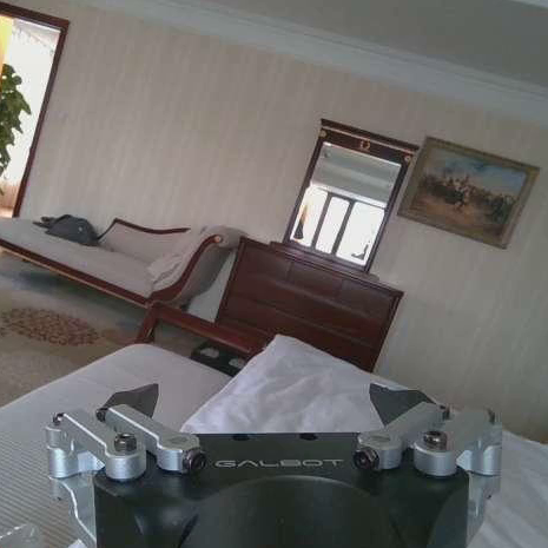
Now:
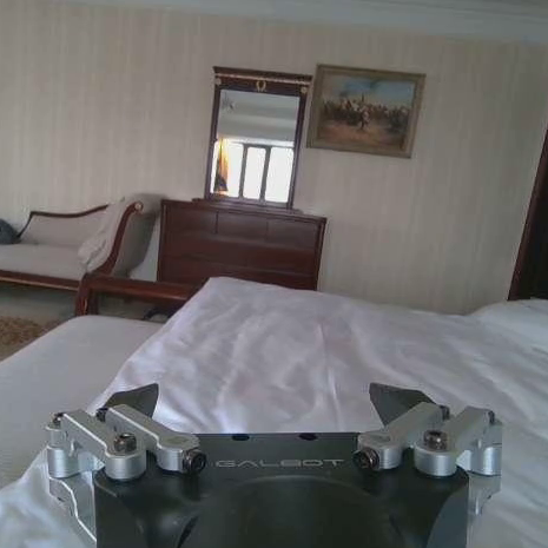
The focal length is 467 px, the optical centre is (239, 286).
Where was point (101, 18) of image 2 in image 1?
[225, 53]
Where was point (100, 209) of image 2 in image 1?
[180, 231]
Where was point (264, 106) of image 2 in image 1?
[363, 166]
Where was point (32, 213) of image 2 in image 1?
[115, 221]
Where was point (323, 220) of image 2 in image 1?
[399, 294]
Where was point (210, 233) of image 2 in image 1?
[281, 280]
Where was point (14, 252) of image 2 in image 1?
[90, 255]
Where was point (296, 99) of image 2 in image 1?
[396, 165]
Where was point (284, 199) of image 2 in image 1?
[362, 261]
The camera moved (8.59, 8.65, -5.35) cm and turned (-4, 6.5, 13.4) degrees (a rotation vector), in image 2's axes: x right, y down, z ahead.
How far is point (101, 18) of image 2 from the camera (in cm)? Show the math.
Same point in image 1: (225, 53)
Lens distortion: small
Corrected for the turn = (225, 53) rotated by (4, -6.5, -13.4) degrees = (110, 23)
Parallax in x = 110 - 101 = 9 px, too small to triangulate
Estimated depth: about 350.6 cm
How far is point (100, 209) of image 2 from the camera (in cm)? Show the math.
Same point in image 1: (180, 231)
Lens distortion: small
Corrected for the turn = (180, 231) rotated by (4, -6.5, -13.4) degrees = (109, 218)
Parallax in x = 109 - 100 = 9 px, too small to triangulate
Estimated depth: about 369.5 cm
